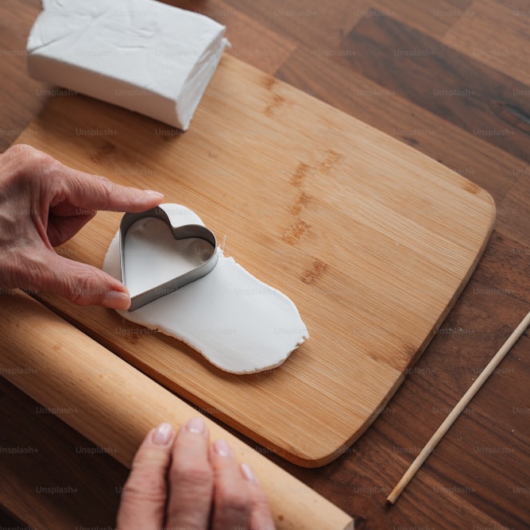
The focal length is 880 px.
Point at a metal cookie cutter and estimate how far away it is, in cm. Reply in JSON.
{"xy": [176, 235], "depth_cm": 57.1}
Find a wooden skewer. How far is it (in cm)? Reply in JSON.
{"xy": [474, 387], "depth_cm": 56.6}
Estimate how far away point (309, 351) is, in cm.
55.8
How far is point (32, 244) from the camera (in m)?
0.548
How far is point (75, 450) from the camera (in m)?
0.564
